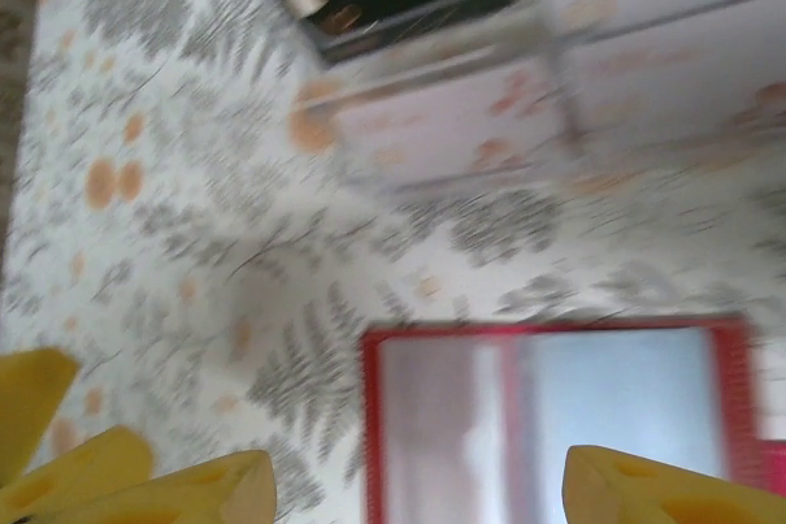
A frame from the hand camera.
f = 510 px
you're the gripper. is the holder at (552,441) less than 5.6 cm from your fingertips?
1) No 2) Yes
1
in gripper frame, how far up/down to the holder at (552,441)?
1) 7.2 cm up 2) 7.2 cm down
2
